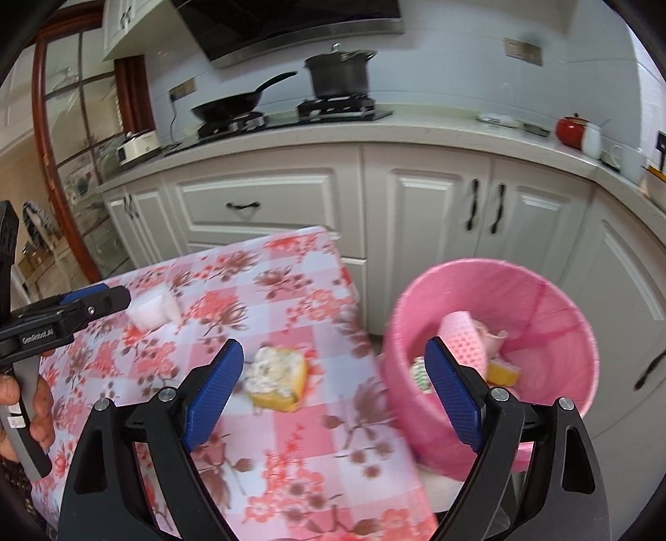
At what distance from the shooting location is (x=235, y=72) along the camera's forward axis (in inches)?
36.44

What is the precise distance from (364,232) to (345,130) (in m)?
0.271

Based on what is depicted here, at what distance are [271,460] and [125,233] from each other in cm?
153.9

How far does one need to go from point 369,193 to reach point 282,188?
234mm

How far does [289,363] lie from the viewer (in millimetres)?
250

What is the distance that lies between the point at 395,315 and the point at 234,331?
0.217 metres

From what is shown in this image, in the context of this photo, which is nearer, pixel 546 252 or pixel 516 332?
pixel 516 332

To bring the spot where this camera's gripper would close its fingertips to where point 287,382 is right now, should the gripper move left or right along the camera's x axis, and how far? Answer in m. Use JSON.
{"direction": "left", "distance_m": 0.048}

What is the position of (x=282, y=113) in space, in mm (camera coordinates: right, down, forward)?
(-251, -768, 1034)

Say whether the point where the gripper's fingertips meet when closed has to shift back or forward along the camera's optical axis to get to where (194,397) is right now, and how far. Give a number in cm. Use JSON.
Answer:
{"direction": "back", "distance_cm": 5.9}

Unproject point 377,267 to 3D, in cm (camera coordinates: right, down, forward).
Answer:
(12.1, -2.0, 72.1)

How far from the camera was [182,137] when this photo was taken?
1244 millimetres

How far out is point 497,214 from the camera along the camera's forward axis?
50.1 cm

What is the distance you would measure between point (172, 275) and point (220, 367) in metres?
0.459

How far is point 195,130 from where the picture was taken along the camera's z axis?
889 mm

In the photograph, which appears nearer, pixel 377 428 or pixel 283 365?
pixel 377 428

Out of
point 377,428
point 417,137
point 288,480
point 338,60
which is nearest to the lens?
point 288,480

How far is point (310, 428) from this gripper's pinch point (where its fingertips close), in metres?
0.146

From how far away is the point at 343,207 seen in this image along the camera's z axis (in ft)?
2.087

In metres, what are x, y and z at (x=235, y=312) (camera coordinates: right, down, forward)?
(-0.145, 0.056, 0.354)

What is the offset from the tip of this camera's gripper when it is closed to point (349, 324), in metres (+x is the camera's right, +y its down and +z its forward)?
(0.017, 0.027, 0.190)

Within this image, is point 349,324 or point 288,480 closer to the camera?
point 288,480

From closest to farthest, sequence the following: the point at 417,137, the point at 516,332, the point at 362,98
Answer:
the point at 516,332 < the point at 417,137 < the point at 362,98

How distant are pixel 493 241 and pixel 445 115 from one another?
0.616 meters

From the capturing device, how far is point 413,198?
558 mm

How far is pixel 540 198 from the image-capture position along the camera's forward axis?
17.04 inches

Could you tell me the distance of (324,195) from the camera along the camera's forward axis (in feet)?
2.058
